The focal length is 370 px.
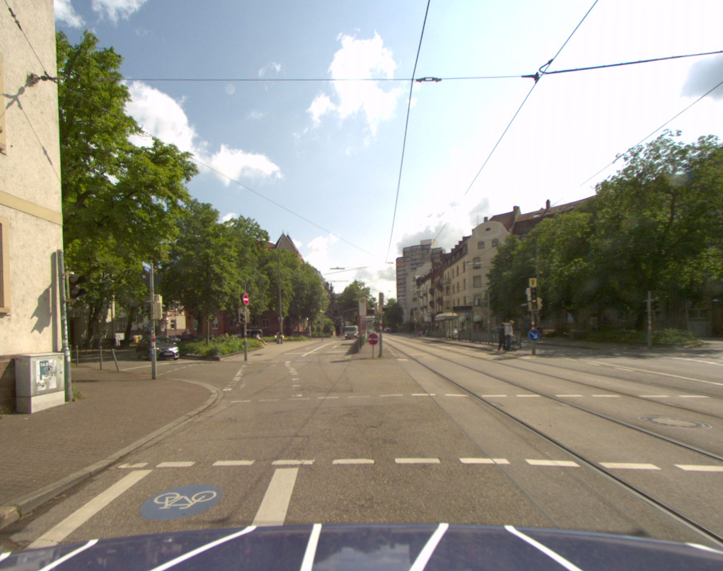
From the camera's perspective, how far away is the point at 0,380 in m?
5.87

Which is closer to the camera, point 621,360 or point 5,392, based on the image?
point 5,392

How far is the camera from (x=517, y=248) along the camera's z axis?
53.7m

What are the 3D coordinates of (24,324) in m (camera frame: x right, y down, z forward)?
(-6.62, 0.72, 6.55)

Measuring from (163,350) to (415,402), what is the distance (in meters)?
18.0

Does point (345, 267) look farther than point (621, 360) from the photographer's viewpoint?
Yes

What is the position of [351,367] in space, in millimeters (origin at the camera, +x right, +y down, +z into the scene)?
(-509, 3467, 15454)

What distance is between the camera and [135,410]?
739cm

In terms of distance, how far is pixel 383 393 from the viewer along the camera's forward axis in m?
9.24

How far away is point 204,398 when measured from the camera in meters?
9.36

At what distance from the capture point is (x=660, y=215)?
2729 centimetres

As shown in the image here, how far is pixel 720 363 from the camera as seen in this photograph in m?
15.1

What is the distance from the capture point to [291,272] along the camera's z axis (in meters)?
55.9

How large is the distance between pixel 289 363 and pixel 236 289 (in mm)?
11390

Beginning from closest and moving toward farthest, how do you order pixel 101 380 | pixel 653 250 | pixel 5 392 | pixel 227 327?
1. pixel 5 392
2. pixel 101 380
3. pixel 653 250
4. pixel 227 327

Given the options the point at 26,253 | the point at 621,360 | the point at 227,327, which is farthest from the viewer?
the point at 227,327

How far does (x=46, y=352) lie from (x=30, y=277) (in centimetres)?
154

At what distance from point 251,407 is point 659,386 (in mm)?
9915

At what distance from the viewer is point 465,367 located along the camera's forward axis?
48.5 ft

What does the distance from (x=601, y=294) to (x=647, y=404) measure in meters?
28.6

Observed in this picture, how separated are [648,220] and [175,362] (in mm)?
28168

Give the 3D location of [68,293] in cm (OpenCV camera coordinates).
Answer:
(-621, 15, 724)

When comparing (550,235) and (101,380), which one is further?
(550,235)
